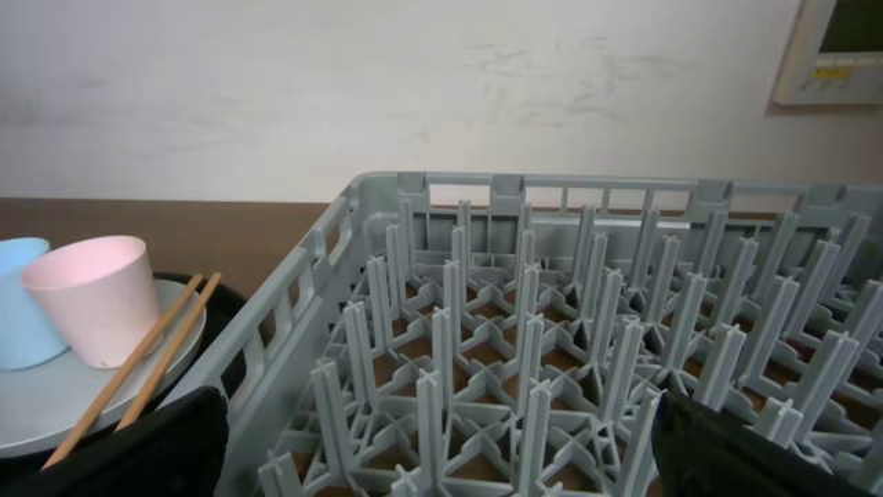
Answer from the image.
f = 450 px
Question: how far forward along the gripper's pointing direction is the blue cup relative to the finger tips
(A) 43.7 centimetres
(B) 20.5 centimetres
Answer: (B)

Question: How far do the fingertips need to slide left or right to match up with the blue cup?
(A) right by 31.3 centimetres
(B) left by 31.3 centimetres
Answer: (B)

